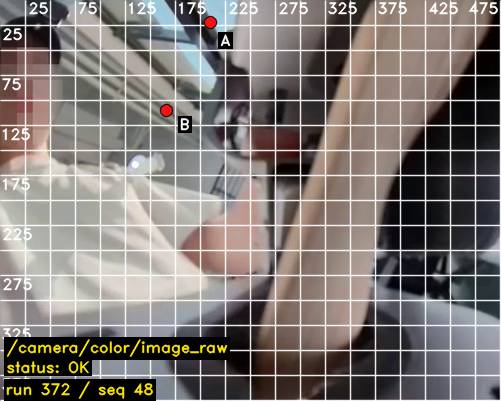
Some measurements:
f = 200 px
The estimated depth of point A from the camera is 1.4 m.
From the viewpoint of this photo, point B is 4.4 m away.
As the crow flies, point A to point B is 3.5 m.
